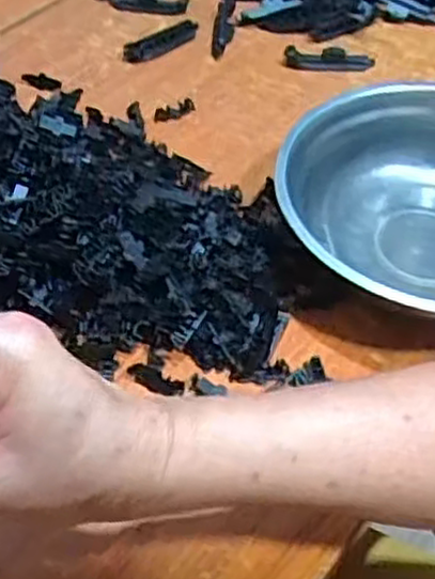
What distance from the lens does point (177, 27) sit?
686 mm

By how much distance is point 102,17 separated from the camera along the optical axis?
0.728 m

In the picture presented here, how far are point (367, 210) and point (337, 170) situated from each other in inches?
1.42

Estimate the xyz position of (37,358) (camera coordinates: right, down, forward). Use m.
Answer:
(-0.066, 0.025, 0.283)

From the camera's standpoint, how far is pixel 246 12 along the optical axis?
28.20 inches

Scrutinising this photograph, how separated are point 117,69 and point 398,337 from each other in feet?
1.147

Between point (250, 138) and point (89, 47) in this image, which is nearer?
point (250, 138)

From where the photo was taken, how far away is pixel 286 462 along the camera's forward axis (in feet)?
1.024

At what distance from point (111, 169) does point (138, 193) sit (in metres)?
0.028

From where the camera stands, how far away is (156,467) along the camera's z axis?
298mm

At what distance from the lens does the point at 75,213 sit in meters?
0.473

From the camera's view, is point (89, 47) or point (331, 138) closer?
point (331, 138)

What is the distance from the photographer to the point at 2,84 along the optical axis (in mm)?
630

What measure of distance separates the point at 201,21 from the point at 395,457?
50.7 centimetres

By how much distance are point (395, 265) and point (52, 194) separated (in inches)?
9.18

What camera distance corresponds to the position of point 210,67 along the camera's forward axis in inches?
26.41

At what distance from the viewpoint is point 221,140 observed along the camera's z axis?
0.608m

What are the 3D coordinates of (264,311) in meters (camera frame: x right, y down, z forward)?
(0.029, 0.013, 0.484)

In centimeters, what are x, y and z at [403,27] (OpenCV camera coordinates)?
(17.1, -24.2, 71.5)

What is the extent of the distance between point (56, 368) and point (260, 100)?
1.356ft
